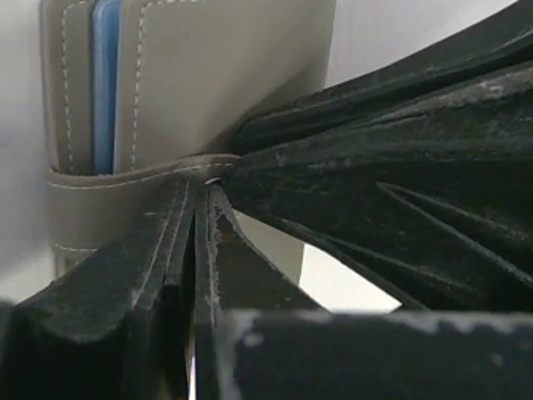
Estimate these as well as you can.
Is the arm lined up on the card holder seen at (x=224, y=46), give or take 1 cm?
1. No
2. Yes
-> 1
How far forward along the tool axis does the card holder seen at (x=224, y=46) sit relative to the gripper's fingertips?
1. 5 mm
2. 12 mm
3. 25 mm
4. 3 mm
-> 3
